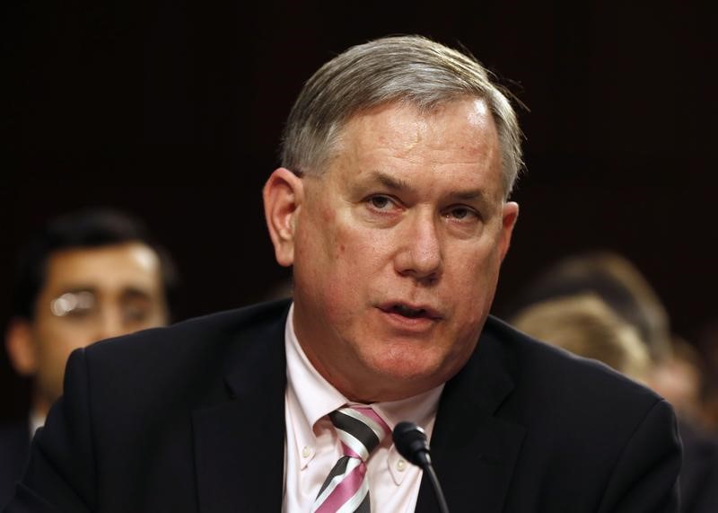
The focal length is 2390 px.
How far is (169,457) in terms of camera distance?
4434mm

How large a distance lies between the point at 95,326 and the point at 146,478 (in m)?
2.67

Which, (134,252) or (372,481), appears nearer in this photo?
(372,481)

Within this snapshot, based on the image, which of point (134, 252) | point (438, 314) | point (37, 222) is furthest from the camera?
point (37, 222)

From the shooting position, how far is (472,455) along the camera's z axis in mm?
4430

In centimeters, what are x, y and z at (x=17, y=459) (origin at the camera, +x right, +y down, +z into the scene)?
(-100, 59, 700)

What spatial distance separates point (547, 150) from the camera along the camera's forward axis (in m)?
14.1

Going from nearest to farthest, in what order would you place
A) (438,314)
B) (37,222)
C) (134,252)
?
1. (438,314)
2. (134,252)
3. (37,222)

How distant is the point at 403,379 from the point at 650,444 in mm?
503

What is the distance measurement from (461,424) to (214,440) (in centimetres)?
47

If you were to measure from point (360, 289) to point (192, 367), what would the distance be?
2.09 feet

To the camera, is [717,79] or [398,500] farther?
[717,79]

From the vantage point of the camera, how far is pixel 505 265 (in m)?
14.3

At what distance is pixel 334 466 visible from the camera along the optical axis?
14.4 feet

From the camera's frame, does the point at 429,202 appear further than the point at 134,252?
No

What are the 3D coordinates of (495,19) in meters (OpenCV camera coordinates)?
(0.79, -1.36, 13.72)

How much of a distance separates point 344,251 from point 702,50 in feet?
33.3

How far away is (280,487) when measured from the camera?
4387mm

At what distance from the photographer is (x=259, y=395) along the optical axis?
4.64 metres

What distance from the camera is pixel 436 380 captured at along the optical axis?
4.47 m

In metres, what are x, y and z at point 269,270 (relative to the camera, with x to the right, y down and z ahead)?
(-0.53, 0.08, 14.09)

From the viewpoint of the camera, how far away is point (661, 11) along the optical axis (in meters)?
13.9

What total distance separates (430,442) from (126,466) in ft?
1.91
